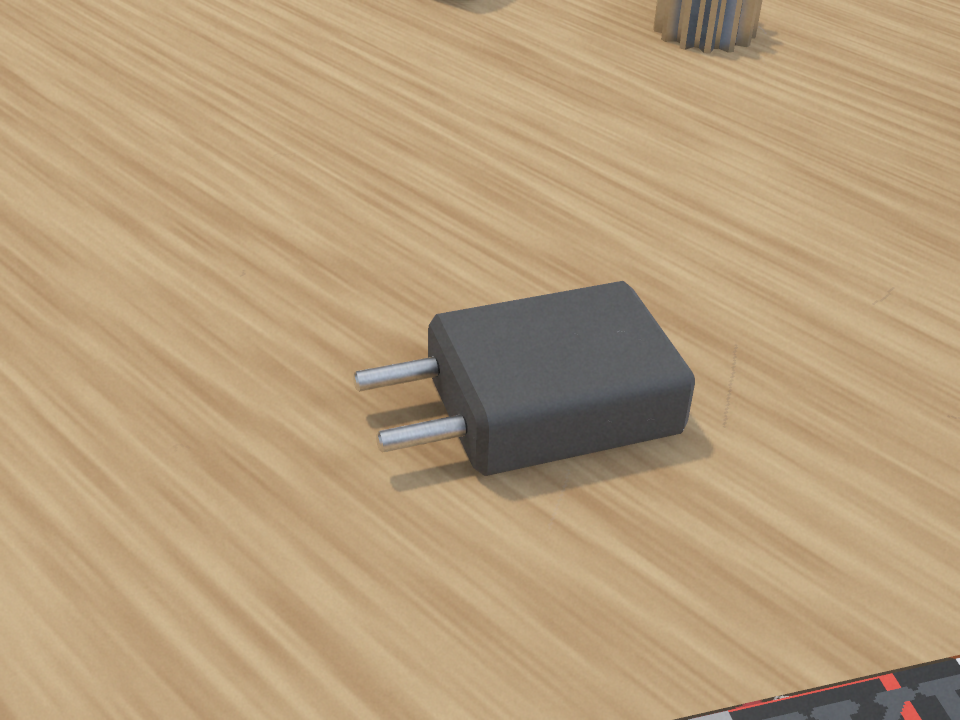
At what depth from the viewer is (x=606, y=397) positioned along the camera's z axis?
0.788ft

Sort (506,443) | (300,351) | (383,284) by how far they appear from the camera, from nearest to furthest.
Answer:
1. (506,443)
2. (300,351)
3. (383,284)

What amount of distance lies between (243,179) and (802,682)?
19.9 centimetres

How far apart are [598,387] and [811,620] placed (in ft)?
0.19

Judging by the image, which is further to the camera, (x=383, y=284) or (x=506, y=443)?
(x=383, y=284)

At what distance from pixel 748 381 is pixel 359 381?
0.09m

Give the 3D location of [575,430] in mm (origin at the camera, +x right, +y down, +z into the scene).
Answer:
(19, 14, 242)

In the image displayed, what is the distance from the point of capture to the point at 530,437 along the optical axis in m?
0.24

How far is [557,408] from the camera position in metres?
0.24

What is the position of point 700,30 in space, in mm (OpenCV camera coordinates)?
(72, -108, 396)

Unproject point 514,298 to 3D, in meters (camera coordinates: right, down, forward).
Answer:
(0.008, -0.015, 0.292)

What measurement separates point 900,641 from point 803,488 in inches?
1.53

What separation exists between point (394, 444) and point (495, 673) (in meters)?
0.05

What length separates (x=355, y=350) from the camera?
0.28 metres

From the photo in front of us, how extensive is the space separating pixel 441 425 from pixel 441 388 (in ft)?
0.06

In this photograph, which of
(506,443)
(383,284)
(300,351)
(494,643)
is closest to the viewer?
(494,643)

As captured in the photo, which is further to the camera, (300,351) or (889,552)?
(300,351)

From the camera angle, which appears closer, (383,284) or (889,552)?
(889,552)

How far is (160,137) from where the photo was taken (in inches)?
13.61

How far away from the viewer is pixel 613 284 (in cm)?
26.7

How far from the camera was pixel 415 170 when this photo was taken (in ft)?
1.10

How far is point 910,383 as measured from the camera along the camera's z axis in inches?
10.68

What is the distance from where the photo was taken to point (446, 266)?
0.30m
